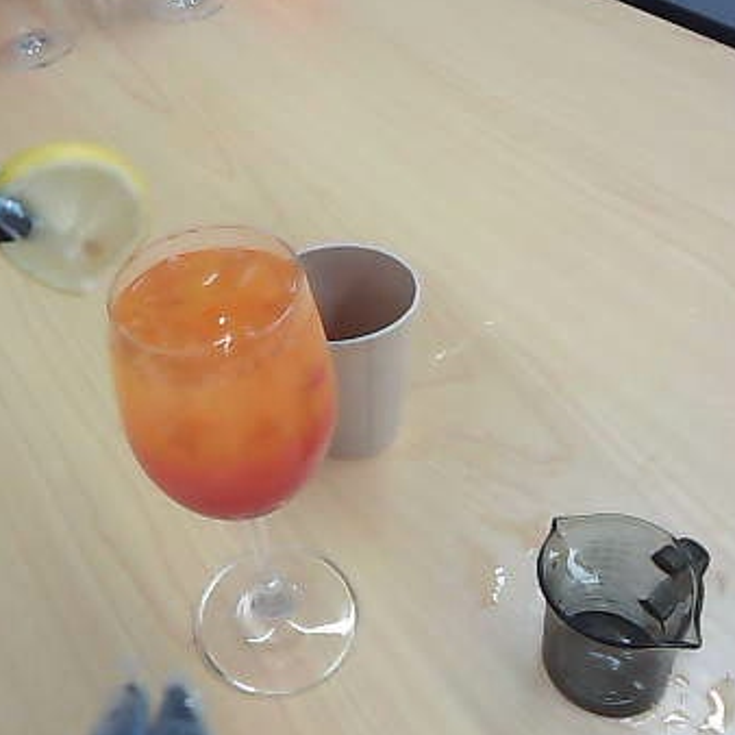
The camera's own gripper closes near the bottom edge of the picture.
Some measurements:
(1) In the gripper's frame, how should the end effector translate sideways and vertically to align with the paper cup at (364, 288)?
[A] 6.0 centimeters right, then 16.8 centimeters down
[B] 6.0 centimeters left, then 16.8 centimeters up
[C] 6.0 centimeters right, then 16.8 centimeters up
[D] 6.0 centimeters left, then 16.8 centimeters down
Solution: [A] 6.0 centimeters right, then 16.8 centimeters down
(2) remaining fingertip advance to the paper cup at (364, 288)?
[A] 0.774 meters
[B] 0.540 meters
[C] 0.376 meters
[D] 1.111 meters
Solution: [C] 0.376 meters
